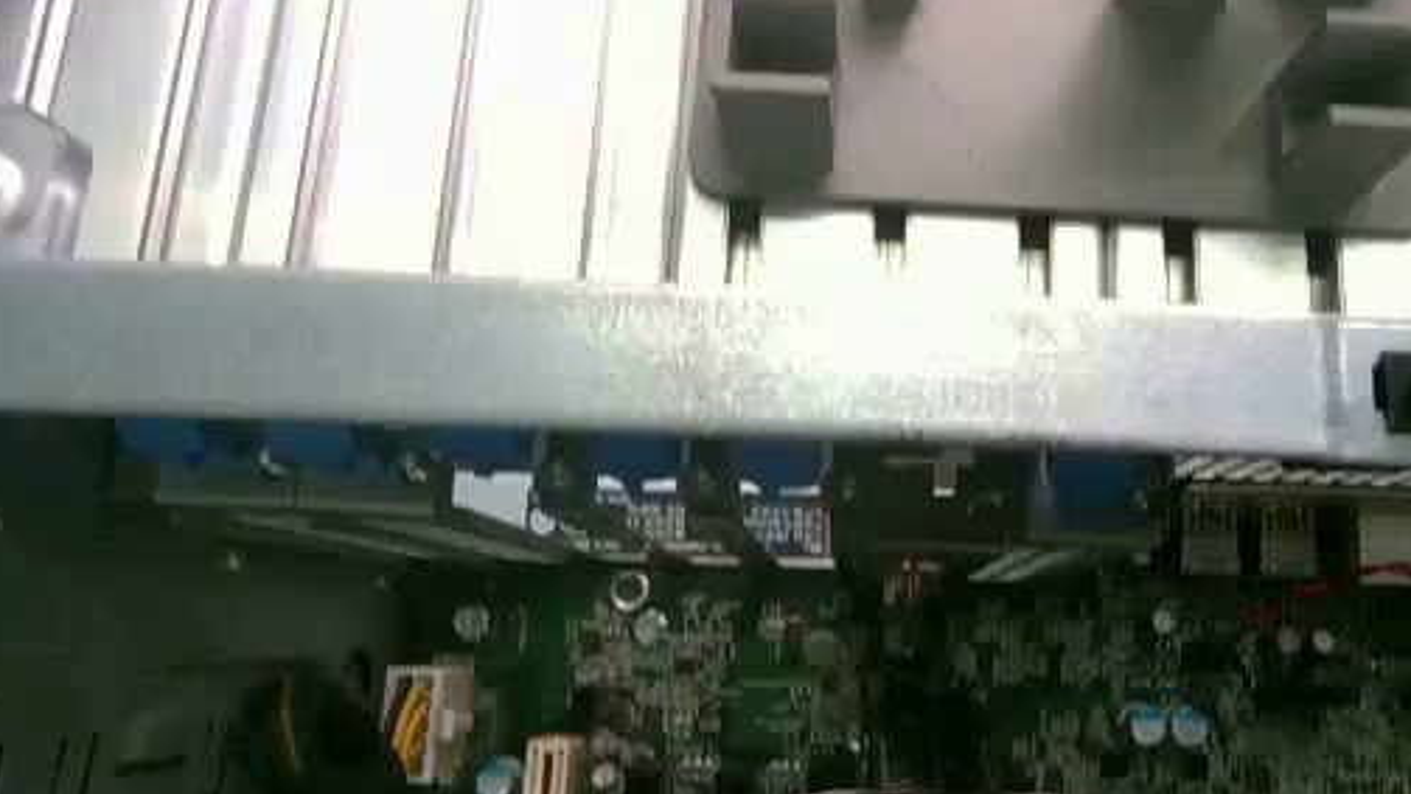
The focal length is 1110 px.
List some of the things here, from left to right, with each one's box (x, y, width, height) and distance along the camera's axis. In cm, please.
1. blue plastic part: [115, 418, 123, 48]; 14.7 cm
2. blue plastic part: [266, 421, 107, 53]; 14.6 cm
3. blue plastic part: [412, 426, 124, 48]; 14.7 cm
4. blue plastic part: [586, 435, 96, 62]; 14.8 cm
5. blue plastic part: [732, 443, 93, 54]; 14.9 cm
6. blue plastic part: [1049, 452, 93, 70]; 15.0 cm

